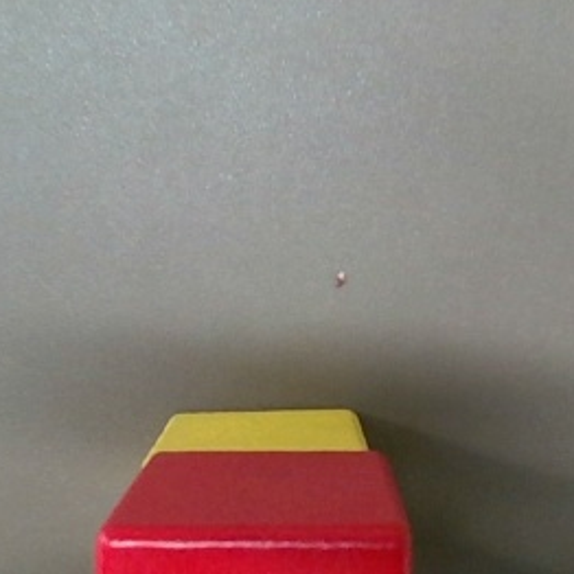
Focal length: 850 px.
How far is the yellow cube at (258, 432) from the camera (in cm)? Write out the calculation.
Actual size ≈ 4.9 cm
Opposite edges: (157, 439), (360, 426)
Size in the image = √((360 - 157)² + (439 - 426)²) = 203 px
Distance from the camera = focal length · actual size / size in the image = 850 · 4.9 / 203 = 20.5 cm
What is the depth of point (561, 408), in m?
0.229
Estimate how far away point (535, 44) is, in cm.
21.6
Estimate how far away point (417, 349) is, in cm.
22.5
